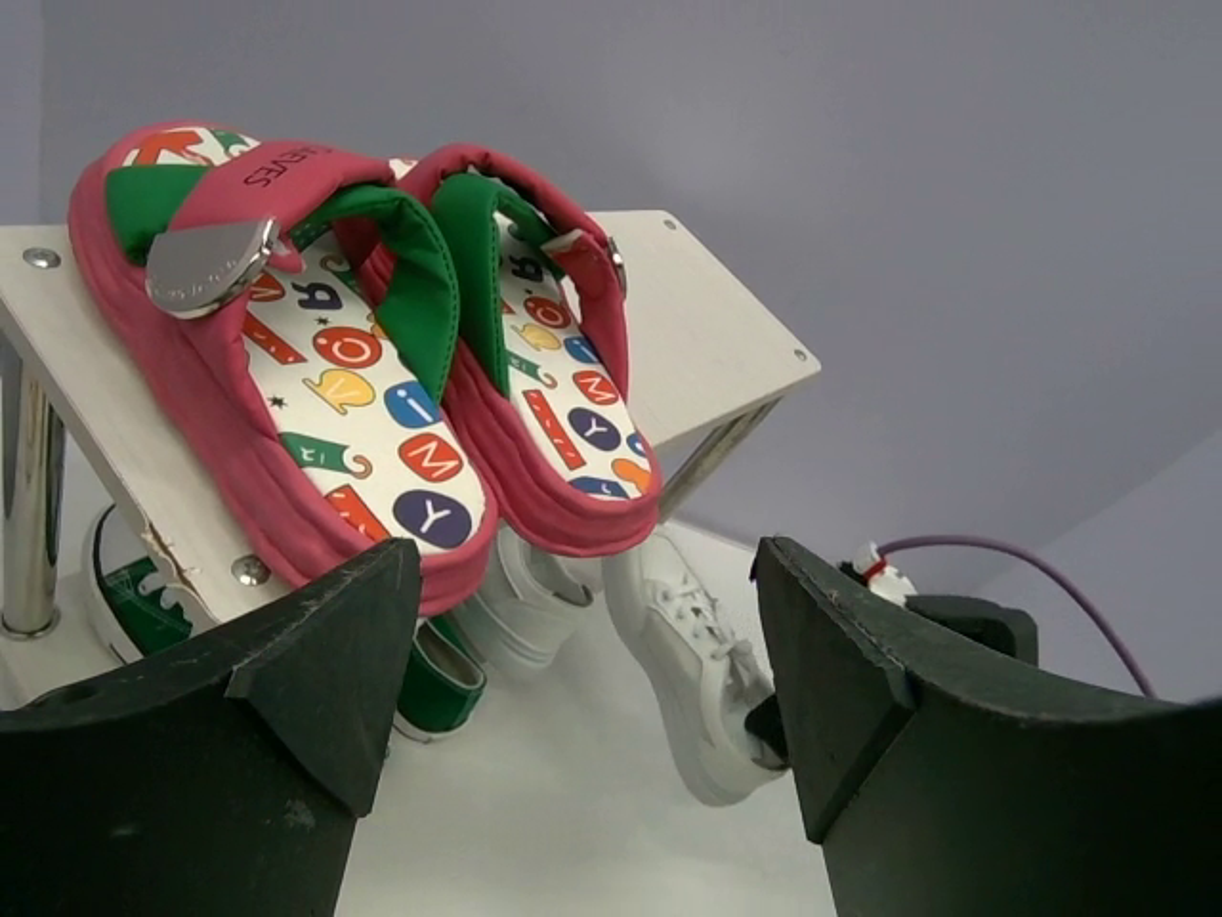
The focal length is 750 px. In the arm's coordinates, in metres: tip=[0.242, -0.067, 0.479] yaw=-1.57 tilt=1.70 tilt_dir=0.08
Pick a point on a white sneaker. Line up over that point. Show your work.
White sneaker: pixel (701, 669)
Going straight down, the gripper lands at: (446, 725)
Error right in the image: about 0.243 m
Error up in the image: about 0.213 m
Image right, in the arm's axes = (cos(yaw), sin(yaw)) = (cos(-1.57), sin(-1.57)) = (0.001, -1.000)
Image up, in the arm's axes = (-sin(yaw), cos(yaw)) = (1.000, 0.001)
Move = error right * image right + error up * image up = 0.243 * (0.001, -1.000) + 0.213 * (1.000, 0.001) = (0.213, -0.243) m
New position = tip + move = (0.242, -0.067) + (0.213, -0.243) = (0.455, -0.310) m
Length of the move = sqrt(0.213^2 + (-0.243)^2) = 0.323 m
Lined up to begin with (within 0.02 m)? 0.323 >= 0.02, so no
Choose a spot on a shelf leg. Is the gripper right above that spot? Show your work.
Shelf leg: pixel (31, 421)
Going straight down, the gripper lands at: (446, 725)
Error right in the image: about -0.175 m
Error up in the image: about 0.155 m
Image right, in the arm's axes = (cos(yaw), sin(yaw)) = (cos(-1.57), sin(-1.57)) = (0.001, -1.000)
Image up, in the arm's axes = (-sin(yaw), cos(yaw)) = (1.000, 0.001)
Move = error right * image right + error up * image up = -0.175 * (0.001, -1.000) + 0.155 * (1.000, 0.001) = (0.155, 0.175) m
New position = tip + move = (0.242, -0.067) + (0.155, 0.175) = (0.397, 0.108) m
Length of the move = sqrt(0.155^2 + 0.175^2) = 0.234 m
Lined up (within 0.02 m)? 0.234 >= 0.02, so no
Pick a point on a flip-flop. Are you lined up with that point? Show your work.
Flip-flop: pixel (302, 400)
Going straight down, the gripper lands at: (446, 725)
Error right in the image: about -0.068 m
Error up in the image: about 0.101 m
Image right, in the arm's axes = (cos(yaw), sin(yaw)) = (cos(-1.57), sin(-1.57)) = (0.001, -1.000)
Image up, in the arm's axes = (-sin(yaw), cos(yaw)) = (1.000, 0.001)
Move = error right * image right + error up * image up = -0.068 * (0.001, -1.000) + 0.101 * (1.000, 0.001) = (0.101, 0.068) m
New position = tip + move = (0.242, -0.067) + (0.101, 0.068) = (0.343, 0.001) m
Length of the move = sqrt(0.101^2 + 0.068^2) = 0.122 m
Lined up (within 0.02 m)? 0.122 >= 0.02, so no
